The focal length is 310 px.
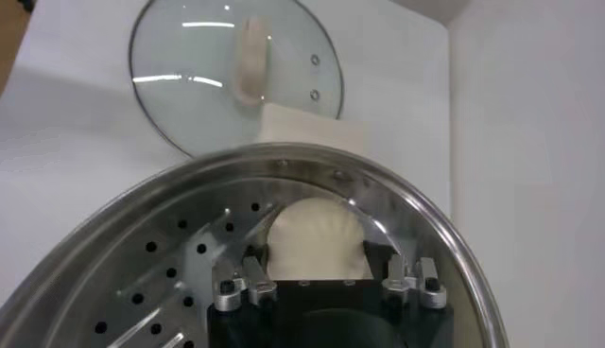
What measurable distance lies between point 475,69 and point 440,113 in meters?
0.097

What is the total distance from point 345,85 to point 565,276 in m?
0.367

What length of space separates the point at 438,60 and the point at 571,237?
34.9 cm

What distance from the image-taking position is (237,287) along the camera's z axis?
0.503ft

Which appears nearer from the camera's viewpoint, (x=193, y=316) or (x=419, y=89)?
(x=193, y=316)

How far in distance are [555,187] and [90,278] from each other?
1.576 ft

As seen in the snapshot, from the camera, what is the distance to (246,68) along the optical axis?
36.4cm

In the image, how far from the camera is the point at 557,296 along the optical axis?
1.157 feet

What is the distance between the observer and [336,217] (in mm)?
242

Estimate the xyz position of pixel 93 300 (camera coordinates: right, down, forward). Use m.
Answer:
(-0.132, 0.075, 0.192)

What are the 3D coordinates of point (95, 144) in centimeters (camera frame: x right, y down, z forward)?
(-23.5, -4.0, 34.7)

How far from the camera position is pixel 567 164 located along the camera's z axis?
37.0 cm

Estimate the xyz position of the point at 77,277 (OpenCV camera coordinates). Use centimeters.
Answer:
(-12.7, 5.4, 17.2)

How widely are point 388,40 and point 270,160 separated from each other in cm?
42.2

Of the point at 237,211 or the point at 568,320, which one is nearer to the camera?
the point at 237,211

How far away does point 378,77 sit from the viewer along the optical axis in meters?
0.499

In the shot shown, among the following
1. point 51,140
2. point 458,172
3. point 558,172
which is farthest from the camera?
point 458,172

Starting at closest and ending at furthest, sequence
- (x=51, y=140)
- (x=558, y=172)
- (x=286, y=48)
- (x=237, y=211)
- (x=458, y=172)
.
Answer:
(x=237, y=211), (x=51, y=140), (x=558, y=172), (x=286, y=48), (x=458, y=172)

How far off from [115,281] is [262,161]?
0.123 m

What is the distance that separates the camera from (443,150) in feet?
1.679

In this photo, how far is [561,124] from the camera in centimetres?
38.6

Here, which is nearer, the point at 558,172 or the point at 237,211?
the point at 237,211

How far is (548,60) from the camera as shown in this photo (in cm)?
41.6
